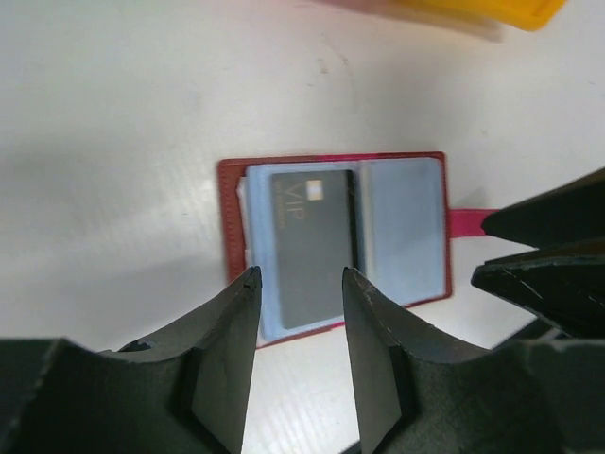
How far is the grey credit card at (314,202) beyond where the jaws currently end, along the gripper axis? (Unit: cm)
Around 6.5cm to go.
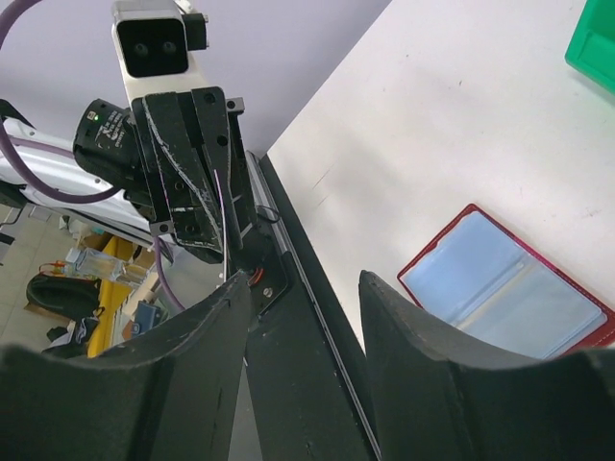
How far is the green plastic bin at (590,53) beyond where the jaws currently end, along the gripper axis? (Unit: cm)
Around 21.9cm to go.
